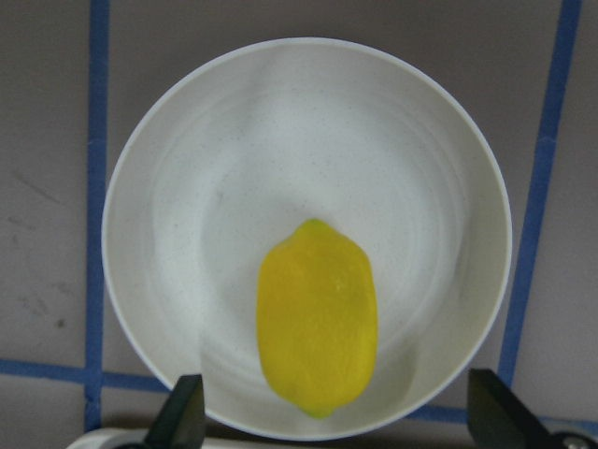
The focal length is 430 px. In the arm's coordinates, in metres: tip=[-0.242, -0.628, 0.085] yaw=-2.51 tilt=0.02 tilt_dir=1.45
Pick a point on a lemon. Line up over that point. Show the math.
Lemon: pixel (316, 318)
Going straight down, the gripper lands at: (330, 356)
Offset right in the image ≈ -0.005 m
Offset up in the image ≈ 0.016 m
Image right, in the arm's axes = (cos(yaw), sin(yaw)) = (cos(-2.51), sin(-2.51)) = (-0.807, -0.590)
Image up, in the arm's axes = (-sin(yaw), cos(yaw)) = (0.590, -0.807)
Move = offset right × image right + offset up × image up = -0.005 × (-0.807, -0.590) + 0.016 × (0.590, -0.807) = (0.013, -0.010) m
New position = tip + move = (-0.242, -0.628) + (0.013, -0.010) = (-0.229, -0.638) m
Length of the move = √(0.013² + (-0.010)²) = 0.016 m
Lined up already (within 0.02 m)? 0.016 < 0.02, so yes
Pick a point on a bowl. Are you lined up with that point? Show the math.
Bowl: pixel (287, 131)
Going straight down, the gripper lands at: (330, 356)
Offset right in the image ≈ -0.017 m
Offset up in the image ≈ 0.097 m
Image right, in the arm's axes = (cos(yaw), sin(yaw)) = (cos(-2.51), sin(-2.51)) = (-0.807, -0.590)
Image up, in the arm's axes = (-sin(yaw), cos(yaw)) = (0.590, -0.807)
Move = offset right × image right + offset up × image up = -0.017 × (-0.807, -0.590) + 0.097 × (0.590, -0.807) = (0.071, -0.068) m
New position = tip + move = (-0.242, -0.628) + (0.071, -0.068) = (-0.171, -0.696) m
Length of the move = √(0.071² + (-0.068)²) = 0.098 m
Lined up (within 0.02 m)? 0.098 ≥ 0.02, so no
